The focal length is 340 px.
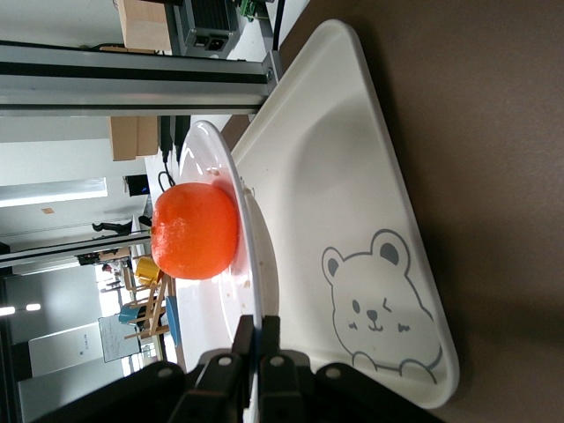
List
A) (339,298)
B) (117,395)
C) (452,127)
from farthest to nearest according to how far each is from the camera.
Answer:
(339,298) > (452,127) > (117,395)

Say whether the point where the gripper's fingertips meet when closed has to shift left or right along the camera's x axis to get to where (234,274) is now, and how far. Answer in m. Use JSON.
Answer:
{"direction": "left", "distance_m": 0.024}

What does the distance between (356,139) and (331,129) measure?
0.100ft

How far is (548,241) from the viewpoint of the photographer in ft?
0.481

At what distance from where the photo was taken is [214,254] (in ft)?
0.720

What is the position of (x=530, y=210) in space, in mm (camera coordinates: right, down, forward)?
(110, -1, 151)

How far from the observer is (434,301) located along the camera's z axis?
19.3 cm

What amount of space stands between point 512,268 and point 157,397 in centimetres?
16.1

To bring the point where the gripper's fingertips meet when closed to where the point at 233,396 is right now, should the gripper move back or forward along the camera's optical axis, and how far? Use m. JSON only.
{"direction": "back", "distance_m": 0.062}

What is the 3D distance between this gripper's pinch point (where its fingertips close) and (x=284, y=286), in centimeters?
21.6

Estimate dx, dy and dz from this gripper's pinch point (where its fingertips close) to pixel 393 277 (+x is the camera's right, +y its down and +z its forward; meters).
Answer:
(0.085, -0.016, 0.066)

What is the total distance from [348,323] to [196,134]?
0.626ft

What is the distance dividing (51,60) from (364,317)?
306 millimetres

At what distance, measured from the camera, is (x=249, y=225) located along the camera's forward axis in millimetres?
160

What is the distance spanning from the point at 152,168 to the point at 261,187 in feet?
3.133

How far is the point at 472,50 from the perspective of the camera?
0.164 metres

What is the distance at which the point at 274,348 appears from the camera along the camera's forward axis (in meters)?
0.130

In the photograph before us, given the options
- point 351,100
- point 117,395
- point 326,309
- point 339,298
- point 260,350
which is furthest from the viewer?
point 326,309

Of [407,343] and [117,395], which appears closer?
[117,395]

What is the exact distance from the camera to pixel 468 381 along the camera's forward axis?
191 mm

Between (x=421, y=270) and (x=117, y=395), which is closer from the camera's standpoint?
(x=117, y=395)

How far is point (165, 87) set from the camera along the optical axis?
0.296 m

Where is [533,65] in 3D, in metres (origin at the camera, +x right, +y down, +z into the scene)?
(0.105, -0.062, 0.143)

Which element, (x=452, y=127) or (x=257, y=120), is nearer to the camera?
(x=452, y=127)

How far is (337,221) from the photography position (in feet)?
0.912

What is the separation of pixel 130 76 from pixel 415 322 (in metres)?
0.289

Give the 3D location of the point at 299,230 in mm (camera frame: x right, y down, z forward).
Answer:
(15, 17, 333)
